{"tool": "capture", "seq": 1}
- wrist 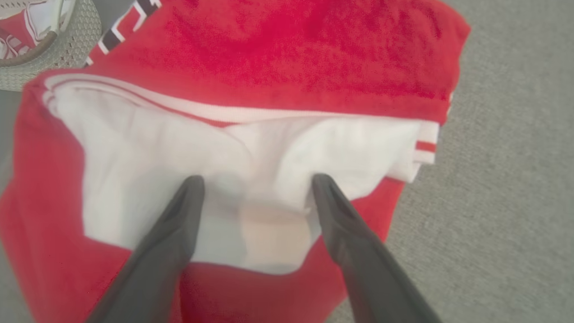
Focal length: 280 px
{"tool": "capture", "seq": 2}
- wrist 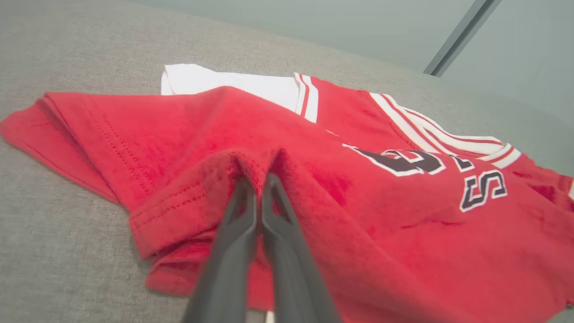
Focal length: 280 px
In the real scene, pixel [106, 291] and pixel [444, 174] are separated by 20.2 centimetres, point to point.
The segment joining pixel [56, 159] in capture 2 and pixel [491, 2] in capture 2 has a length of 92.1 centimetres.
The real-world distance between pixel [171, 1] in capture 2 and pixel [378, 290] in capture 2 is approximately 69.9 centimetres.
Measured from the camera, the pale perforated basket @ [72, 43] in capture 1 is 16.2 centimetres away.
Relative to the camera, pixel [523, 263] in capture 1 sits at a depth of 14.5 centimetres.
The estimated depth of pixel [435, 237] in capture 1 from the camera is 14.2 centimetres.
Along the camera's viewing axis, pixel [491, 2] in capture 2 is 69.3 centimetres out.
